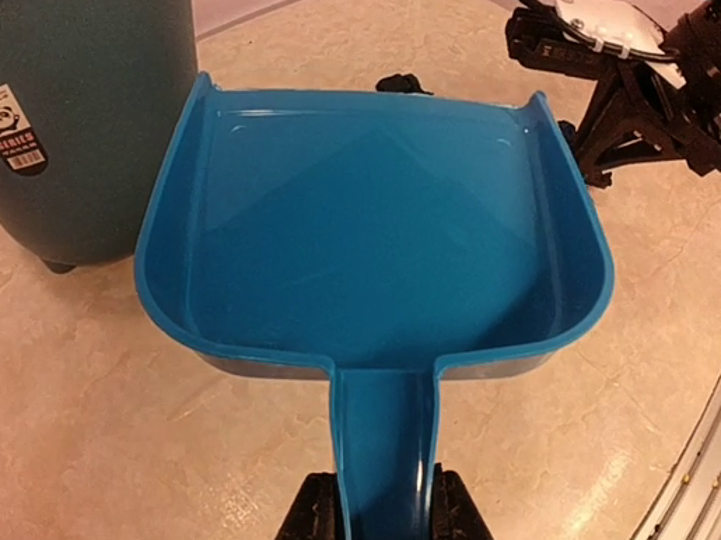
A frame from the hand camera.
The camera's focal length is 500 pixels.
Along the optical axis, the tall teal bin at <52, 80> lies beyond the blue dustpan at <374, 234> by 8.0 centimetres.
Checking point <58, 18> against point <91, 505>, the one with less depth is point <58, 18>.
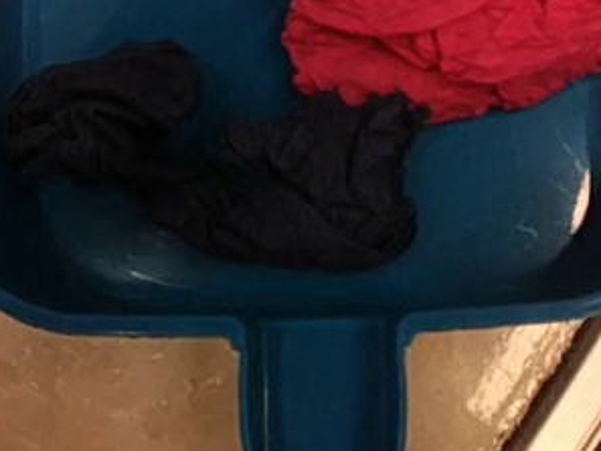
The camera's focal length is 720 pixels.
Along the optical axis, point <9, 17> lies beyond point <229, 328> by 2.8 centimetres.
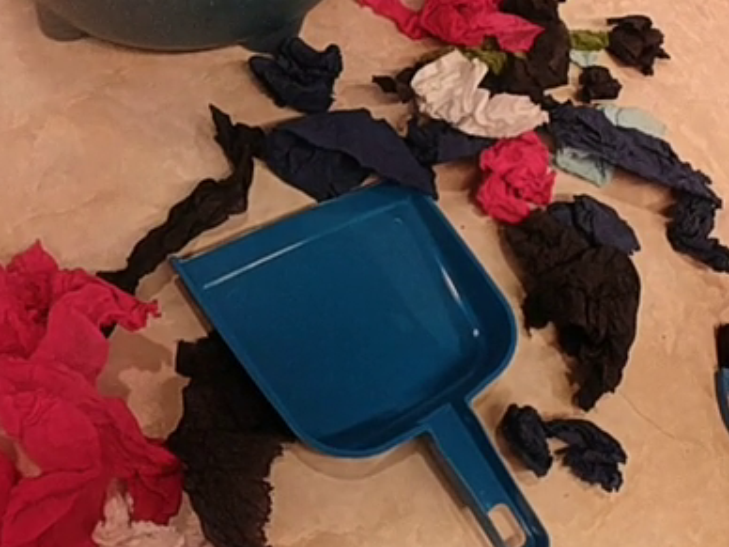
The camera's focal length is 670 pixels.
Along the optical axis, the blue dustpan at <350, 324> lies beyond the scraps at <31, 437> by 10.2 centimetres.
